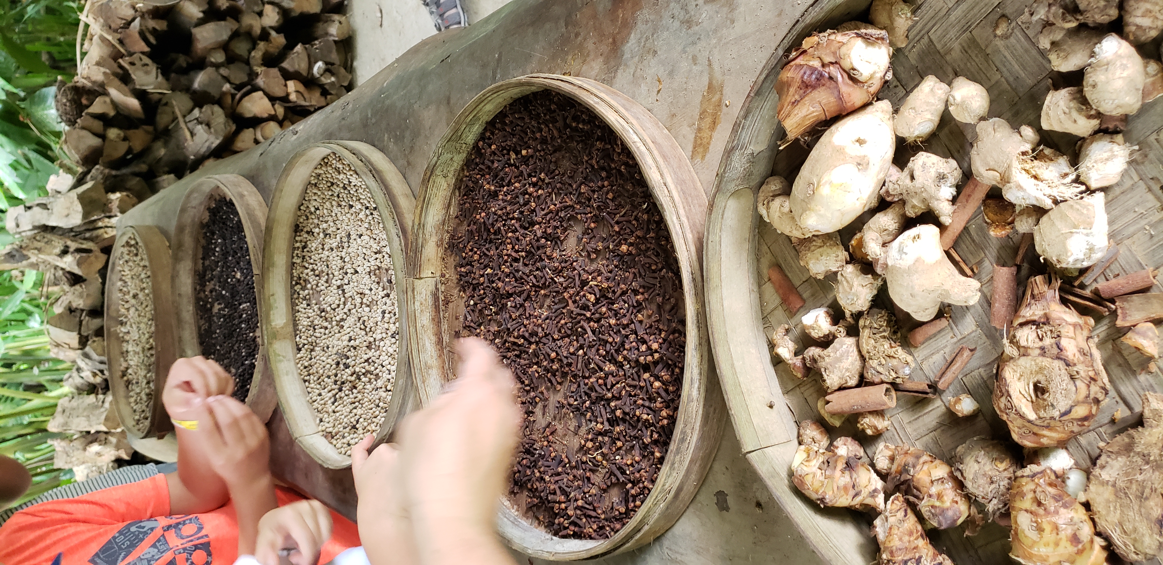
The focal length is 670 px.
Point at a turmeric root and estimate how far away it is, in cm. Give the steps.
Location: (1049, 371)
Endpoints: (1046, 276), (1048, 445)
Apparent span = sqrt((1048 - 1046)^2 + (445 - 276)^2) = 169 px
Physical span ≈ 8.3 cm
Distance from the camera = focal length * physical span / apparent span = 670 * 8.3 / 169 = 32.9 cm
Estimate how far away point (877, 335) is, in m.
0.408
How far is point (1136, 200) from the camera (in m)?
0.326
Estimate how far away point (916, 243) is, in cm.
36.6
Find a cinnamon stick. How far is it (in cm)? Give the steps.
Location: (963, 210)
Endpoints: (942, 248), (980, 182)
Apparent span = sqrt((980 - 942)^2 + (248 - 182)^2) = 76 px
Physical span ≈ 4.2 cm
Distance from the camera = focal length * physical span / apparent span = 670 * 4.2 / 76 = 37.0 cm
